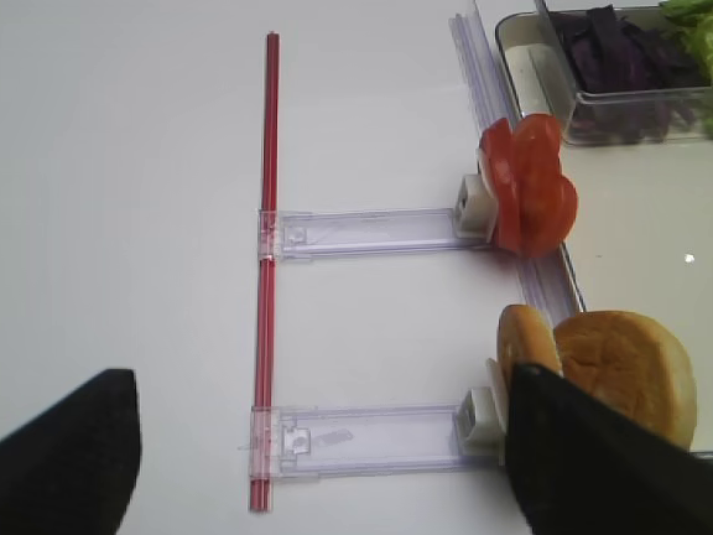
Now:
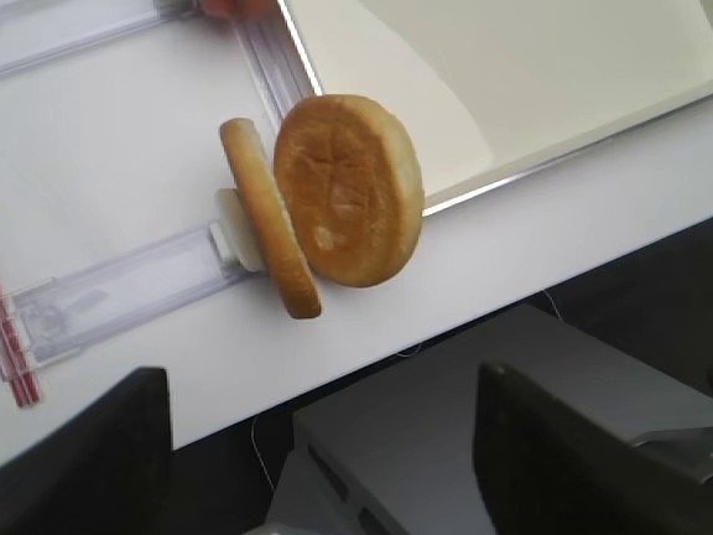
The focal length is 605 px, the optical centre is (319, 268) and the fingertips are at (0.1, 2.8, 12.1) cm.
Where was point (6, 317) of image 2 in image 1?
[270, 425]
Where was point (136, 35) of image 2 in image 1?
[433, 253]
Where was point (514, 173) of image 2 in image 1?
out of view
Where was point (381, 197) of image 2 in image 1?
[651, 401]
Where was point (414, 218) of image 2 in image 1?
[684, 426]
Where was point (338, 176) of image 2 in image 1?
[604, 379]
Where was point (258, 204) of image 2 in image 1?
[538, 361]
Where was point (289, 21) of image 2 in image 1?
[567, 262]
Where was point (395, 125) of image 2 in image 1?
[672, 339]
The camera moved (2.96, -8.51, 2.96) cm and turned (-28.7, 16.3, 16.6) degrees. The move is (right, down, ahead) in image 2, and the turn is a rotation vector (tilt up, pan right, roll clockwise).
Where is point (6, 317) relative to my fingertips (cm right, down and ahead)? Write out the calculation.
Match in image 1: (270, 425)
Lens distortion: small
With the camera's turn undone = (270, 425) rotated by (28.7, -16.3, -16.6) degrees = (93, 153)
Disparity in y = 153 - 317 = -164 px
Pixels from centre = 153 - 268 = -115 px
Depth = (focal length * move down - pixels from centre * move ahead) / disparity = (605 * (-8.51) - (-115) * 2.96) / (-164) = (-5148.55 - (-340.4)) / (-164) = -4808.15 / (-164) = 29.3 cm
Right of the camera: about -15.0 cm
Down from the camera: about 2.4 cm
From the fingertips = (right, down, depth) - fingertips = (-15.0, 2.4, 29.3) - (0.1, 2.8, 12.1) = (-15.1, -0.4, 17.2) cm
Between the fingers? no
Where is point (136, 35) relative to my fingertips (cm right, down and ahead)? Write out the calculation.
Match in image 1: (433, 253)
Lens distortion: small
With the camera's turn undone = (433, 253) rotated by (28.7, -16.3, -16.6) degrees = (202, -90)
Disparity in y = -90 - 35 = -125 px
Pixels from centre = -90 - 268 = -358 px
Depth = (focal length * move down - pixels from centre * move ahead) / disparity = (605 * (-8.51) - (-358) * 2.96) / (-125) = (-5148.55 - (-1059.68)) / (-125) = -4088.87 / (-125) = 32.7 cm
Right of the camera = (x - centre x) * depth / focal length = (136 - 319) * 32.7 / 605 = -9.9 cm
Down from the camera = (y - centre y) * depth / focal length = (35 - 268) * 32.7 / 605 = -12.6 cm
From the fingertips = (right, down, depth) - fingertips = (-9.9, -12.6, 32.7) - (0.1, 2.8, 12.1) = (-10.0, -15.4, 20.6) cm
Between the fingers? no
